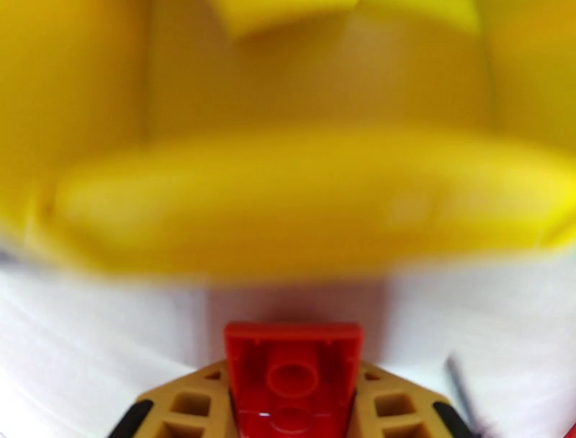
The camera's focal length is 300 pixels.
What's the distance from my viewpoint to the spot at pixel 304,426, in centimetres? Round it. It's 6 centimetres away.
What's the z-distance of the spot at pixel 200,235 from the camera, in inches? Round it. Somewhere near 3 inches.
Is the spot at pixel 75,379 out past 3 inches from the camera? yes
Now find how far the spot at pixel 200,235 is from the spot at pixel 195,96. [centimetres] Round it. It's about 4 centimetres.
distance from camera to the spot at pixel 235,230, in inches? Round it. The depth is 3 inches.
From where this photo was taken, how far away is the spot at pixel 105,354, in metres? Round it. It's about 0.10 metres away.
